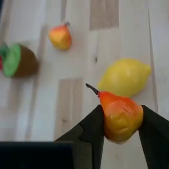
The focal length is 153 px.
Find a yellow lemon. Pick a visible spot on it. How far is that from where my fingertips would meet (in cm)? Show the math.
Where the fingertips would meet: pixel (121, 111), depth ≈ 10.9 cm
Yellow lemon: pixel (124, 77), depth ≈ 16.1 cm
Ahead = object depth - fingertip depth = 16.1 - 10.9 = 5.2 cm
Right of the fingertips ≈ 0.8 cm
Down from the fingertips ≈ -2.7 cm
Distance = sqrt(ahead^2 + right^2 + down^2) = sqrt(5.2^2 + 0.8^2 + (-2.7)^2) = 5.9 cm
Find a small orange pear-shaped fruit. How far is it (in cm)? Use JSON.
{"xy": [119, 115], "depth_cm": 8.8}
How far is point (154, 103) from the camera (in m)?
0.180
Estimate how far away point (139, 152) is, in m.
0.170
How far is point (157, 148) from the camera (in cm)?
6.9
